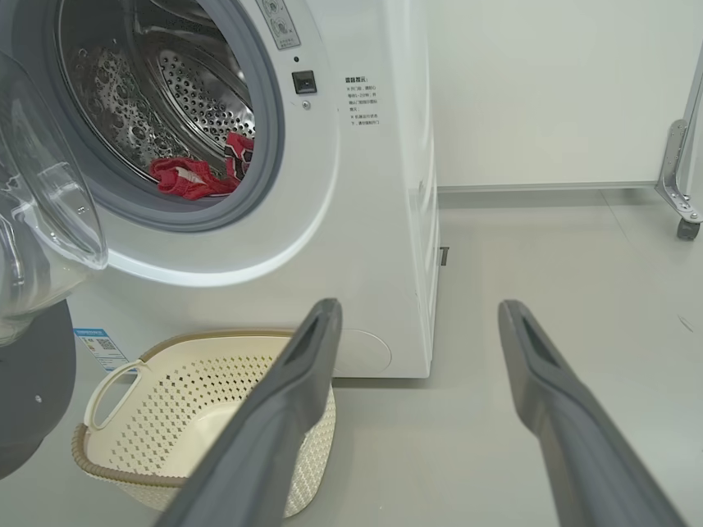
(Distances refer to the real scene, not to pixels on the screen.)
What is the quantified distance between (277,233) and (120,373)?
28.1cm

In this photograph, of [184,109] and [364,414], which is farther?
[184,109]

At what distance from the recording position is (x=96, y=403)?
533 mm

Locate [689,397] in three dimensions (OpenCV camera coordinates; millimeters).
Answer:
(498, 198, 524)

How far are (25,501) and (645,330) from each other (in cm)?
101.3

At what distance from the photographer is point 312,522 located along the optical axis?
0.501m

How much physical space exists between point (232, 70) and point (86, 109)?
0.248 m

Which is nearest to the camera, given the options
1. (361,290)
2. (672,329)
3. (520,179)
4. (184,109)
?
(361,290)

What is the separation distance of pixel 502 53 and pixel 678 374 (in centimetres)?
72.2

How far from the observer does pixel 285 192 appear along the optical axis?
48.8cm

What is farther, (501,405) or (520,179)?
(520,179)

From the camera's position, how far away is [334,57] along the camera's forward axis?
374mm

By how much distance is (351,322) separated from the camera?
0.567 metres

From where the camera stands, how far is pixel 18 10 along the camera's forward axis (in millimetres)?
427

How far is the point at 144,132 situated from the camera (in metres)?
0.778

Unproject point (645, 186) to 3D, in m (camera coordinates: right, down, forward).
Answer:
(0.754, -0.201, 0.948)

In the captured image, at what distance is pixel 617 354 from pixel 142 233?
744mm

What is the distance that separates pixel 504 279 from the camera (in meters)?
0.824

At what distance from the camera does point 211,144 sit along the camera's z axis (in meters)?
0.864

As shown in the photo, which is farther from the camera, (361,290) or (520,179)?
(520,179)

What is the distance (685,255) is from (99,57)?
46.86 inches

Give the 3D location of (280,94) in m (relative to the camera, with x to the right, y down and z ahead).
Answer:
(-0.072, -0.173, 0.426)

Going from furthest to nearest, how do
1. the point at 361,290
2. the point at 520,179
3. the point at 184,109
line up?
the point at 520,179 > the point at 184,109 > the point at 361,290
